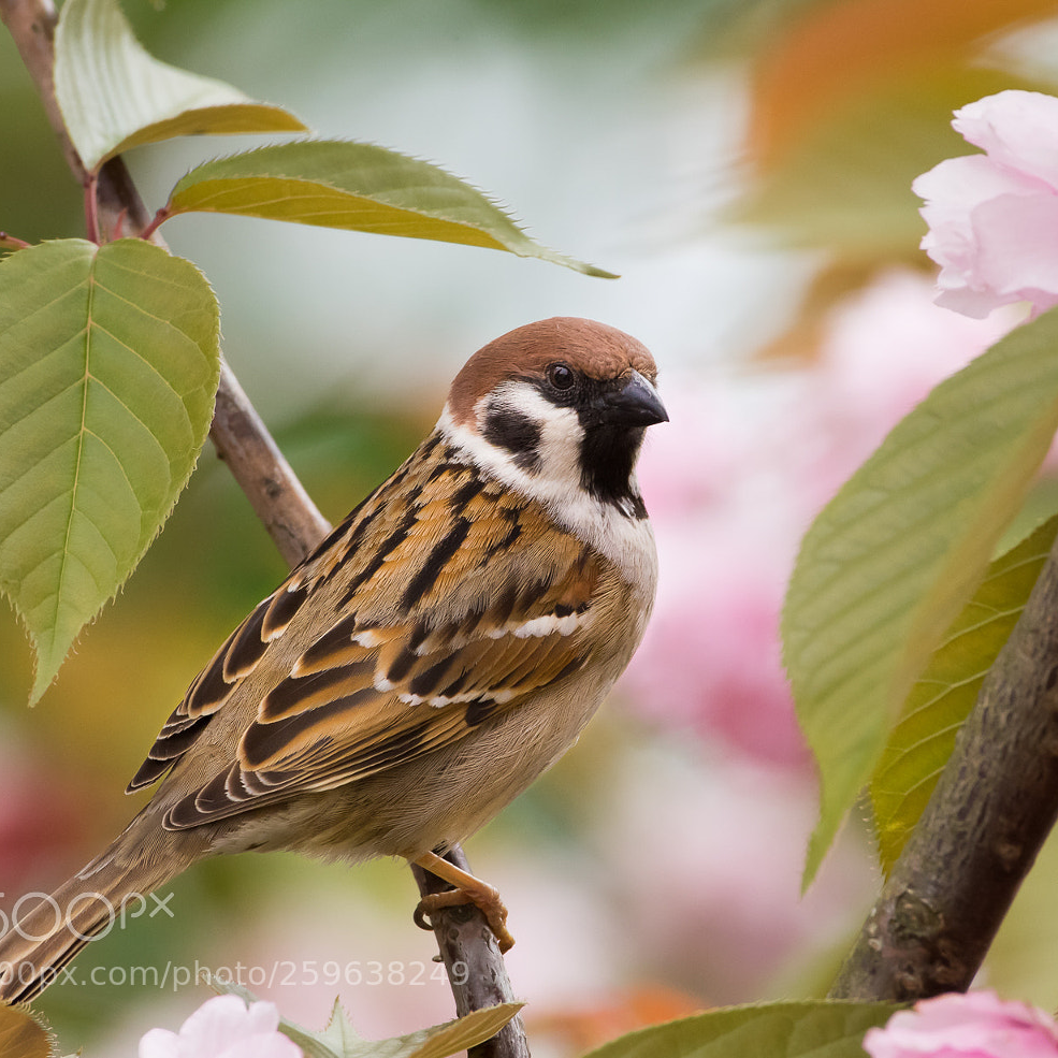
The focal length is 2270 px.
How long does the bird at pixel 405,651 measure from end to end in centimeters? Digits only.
12.8
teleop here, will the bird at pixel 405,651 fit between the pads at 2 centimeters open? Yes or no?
no
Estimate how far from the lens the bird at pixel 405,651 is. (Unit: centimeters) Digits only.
32.6
